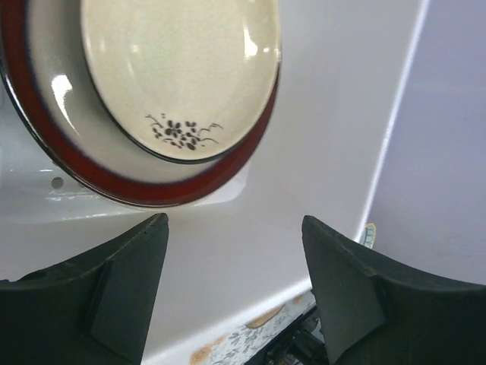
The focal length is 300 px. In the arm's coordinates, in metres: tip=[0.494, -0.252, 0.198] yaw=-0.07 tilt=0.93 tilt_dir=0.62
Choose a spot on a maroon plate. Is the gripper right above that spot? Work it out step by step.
Maroon plate: at (122, 189)
Where the gripper would land: (141, 180)
Error right in the image ≈ -0.016 m
Error up in the image ≈ -0.002 m
Image right, in the arm's axes = (cos(yaw), sin(yaw)) = (cos(-0.07), sin(-0.07)) = (0.998, -0.070)
Image up, in the arm's axes = (-sin(yaw), cos(yaw)) = (0.070, 0.998)
Move = error right × image right + error up × image up = -0.016 × (0.998, -0.070) + (-0.002) × (0.070, 0.998) = (-0.016, -0.001) m
Target = tip + move = (0.494, -0.252) + (-0.016, -0.001) = (0.478, -0.253) m
Distance to move = √((-0.016)² + (-0.001)²) = 0.016 m
Lined up (within 0.02 m)? 0.016 < 0.02, so yes
